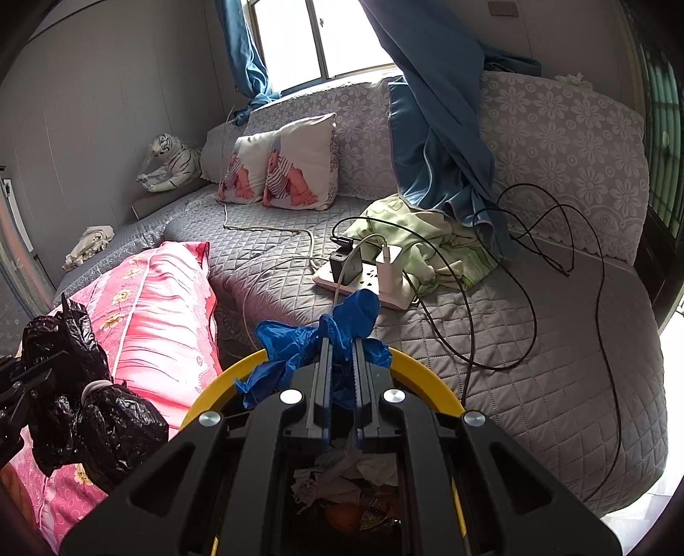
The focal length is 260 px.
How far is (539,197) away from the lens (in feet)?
1.757

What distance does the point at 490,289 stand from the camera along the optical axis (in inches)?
17.32

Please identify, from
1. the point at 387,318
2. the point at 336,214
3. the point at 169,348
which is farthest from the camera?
the point at 336,214

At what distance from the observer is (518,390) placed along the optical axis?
262 mm

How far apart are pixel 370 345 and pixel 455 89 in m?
0.718

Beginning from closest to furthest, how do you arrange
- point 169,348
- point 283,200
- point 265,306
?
point 169,348 → point 265,306 → point 283,200

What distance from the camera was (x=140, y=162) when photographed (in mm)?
1665

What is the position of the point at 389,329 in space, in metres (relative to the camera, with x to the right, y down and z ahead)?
(0.073, 0.080, 0.397)

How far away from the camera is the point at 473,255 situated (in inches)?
19.05

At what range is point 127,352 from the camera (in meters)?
0.262

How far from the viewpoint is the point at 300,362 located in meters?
0.122

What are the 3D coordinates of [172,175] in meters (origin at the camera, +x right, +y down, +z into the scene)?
(-1.424, -0.868, 1.760)

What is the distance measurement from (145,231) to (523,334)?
5.880ft

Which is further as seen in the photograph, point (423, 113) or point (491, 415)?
point (423, 113)

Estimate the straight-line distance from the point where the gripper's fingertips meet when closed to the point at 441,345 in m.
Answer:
0.274

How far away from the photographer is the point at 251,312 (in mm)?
565

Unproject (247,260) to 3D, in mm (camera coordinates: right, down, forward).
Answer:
(-258, -48, 691)

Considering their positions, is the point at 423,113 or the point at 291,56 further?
the point at 291,56

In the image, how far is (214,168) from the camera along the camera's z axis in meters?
1.785

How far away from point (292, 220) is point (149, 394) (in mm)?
725

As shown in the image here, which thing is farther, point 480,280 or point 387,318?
point 480,280

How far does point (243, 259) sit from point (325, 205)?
378 millimetres

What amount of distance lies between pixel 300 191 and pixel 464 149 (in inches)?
23.62

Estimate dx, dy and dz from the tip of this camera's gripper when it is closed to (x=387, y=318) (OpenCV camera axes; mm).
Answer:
(74, 29, 289)

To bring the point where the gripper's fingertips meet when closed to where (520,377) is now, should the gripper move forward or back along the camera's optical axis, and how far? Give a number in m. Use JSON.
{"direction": "forward", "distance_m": 0.148}

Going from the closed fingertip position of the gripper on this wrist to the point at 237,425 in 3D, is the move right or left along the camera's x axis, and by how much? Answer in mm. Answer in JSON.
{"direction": "left", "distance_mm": 34}

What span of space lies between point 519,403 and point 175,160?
8.206 feet
